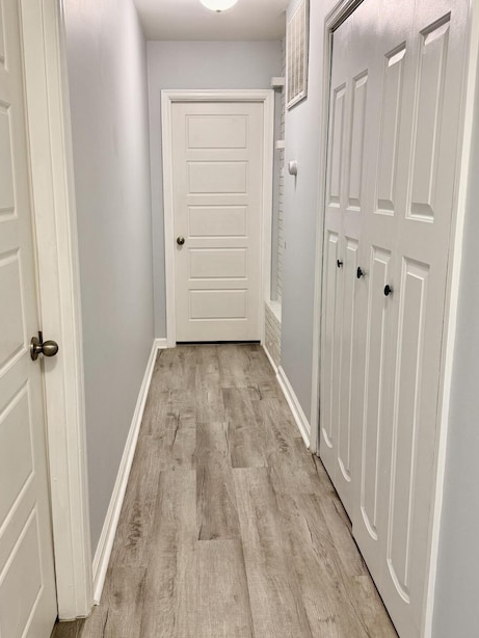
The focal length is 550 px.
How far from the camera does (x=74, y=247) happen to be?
154cm

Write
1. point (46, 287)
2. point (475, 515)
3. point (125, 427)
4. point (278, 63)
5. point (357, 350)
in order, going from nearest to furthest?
point (475, 515) < point (46, 287) < point (357, 350) < point (125, 427) < point (278, 63)

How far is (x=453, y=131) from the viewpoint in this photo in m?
1.28

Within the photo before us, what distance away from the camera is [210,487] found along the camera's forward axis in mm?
2583

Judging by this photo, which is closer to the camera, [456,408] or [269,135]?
[456,408]

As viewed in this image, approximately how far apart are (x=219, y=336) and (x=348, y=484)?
2715mm

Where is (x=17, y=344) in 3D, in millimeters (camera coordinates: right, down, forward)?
(-565, 64, 1375)

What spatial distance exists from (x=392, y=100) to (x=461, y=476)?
1.11 m

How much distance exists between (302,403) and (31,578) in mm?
1902

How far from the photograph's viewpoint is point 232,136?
178 inches

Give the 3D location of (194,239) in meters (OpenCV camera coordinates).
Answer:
(-0.38, -0.68, 4.68)

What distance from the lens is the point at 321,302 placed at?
107 inches

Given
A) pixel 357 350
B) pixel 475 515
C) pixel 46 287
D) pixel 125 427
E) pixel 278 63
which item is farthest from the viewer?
pixel 278 63

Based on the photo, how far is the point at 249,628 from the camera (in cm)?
177

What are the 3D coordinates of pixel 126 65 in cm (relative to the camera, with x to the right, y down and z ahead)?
(-62, -139, 295)

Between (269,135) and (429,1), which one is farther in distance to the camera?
(269,135)

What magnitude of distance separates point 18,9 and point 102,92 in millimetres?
792

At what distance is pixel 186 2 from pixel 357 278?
2.33m

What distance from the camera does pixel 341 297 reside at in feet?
7.71

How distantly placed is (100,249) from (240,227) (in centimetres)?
274

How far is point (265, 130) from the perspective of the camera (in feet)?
14.7

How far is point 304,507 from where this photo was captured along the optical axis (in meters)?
2.43

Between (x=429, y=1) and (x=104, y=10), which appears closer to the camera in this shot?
(x=429, y=1)
